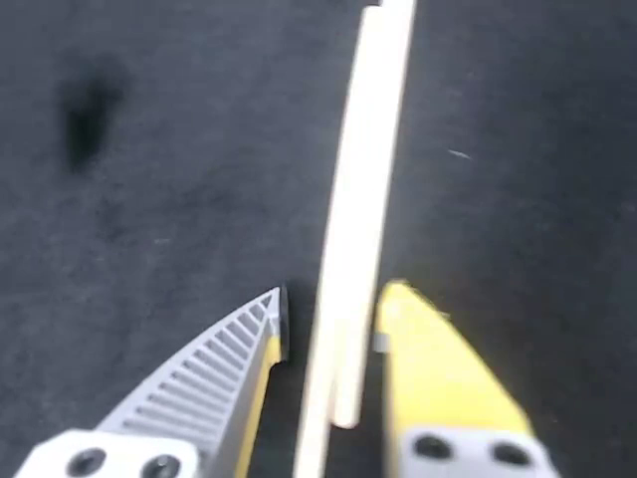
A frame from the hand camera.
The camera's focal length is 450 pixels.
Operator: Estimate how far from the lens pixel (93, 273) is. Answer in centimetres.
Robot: About 13.3 cm.
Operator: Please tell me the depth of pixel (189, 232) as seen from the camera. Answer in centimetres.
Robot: About 13.2 cm.
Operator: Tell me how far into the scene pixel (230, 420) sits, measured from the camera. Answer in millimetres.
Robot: Close to 86 mm.
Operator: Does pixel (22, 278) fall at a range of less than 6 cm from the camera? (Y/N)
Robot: N.
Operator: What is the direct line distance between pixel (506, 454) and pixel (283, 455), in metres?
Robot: I'd say 0.078 m.
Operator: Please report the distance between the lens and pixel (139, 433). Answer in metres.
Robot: About 0.080 m from the camera.
